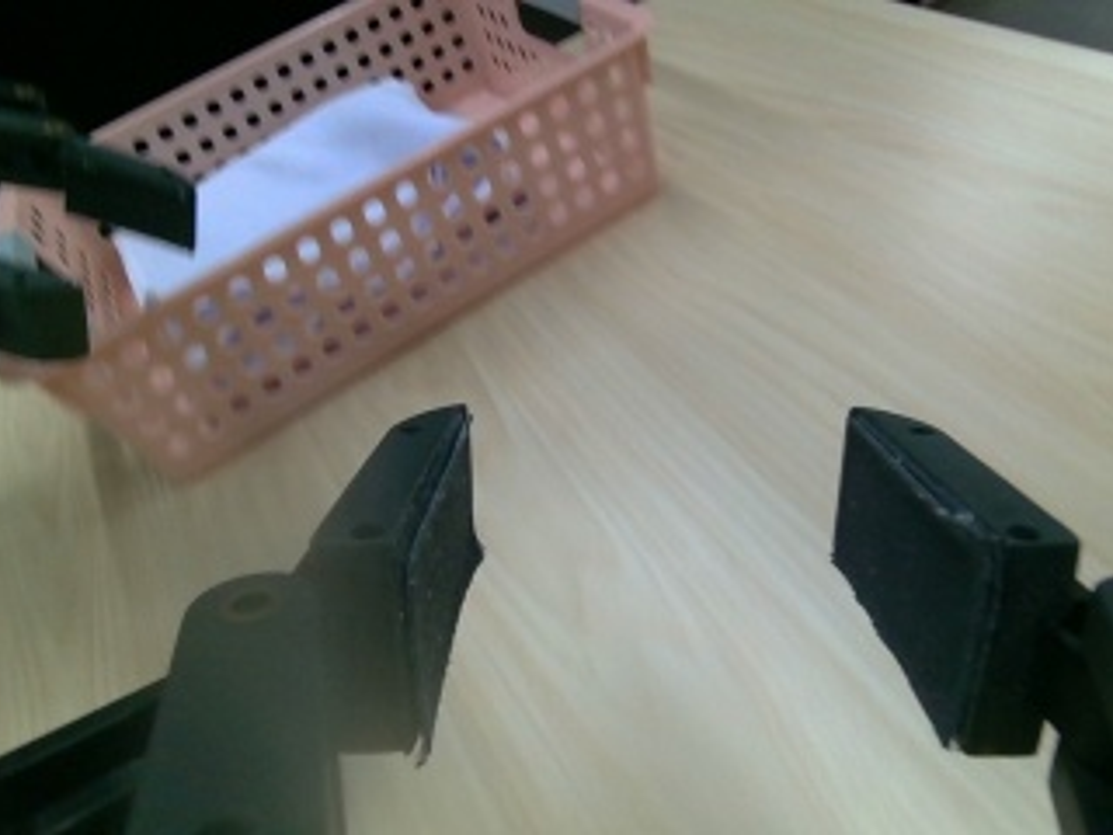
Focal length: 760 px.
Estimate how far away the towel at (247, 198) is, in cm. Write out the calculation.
Actual size ≈ 18.2 cm
Opposite edges: (126, 267), (420, 101)
Apparent size = √((420 − 126)² + (267 − 101)²) = 338 px
Distance from the camera = focal length × actual size / apparent size = 760 × 18.2 / 338 = 40.9 cm
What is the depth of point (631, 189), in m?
0.372
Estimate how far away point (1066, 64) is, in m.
0.365
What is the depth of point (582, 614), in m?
0.245
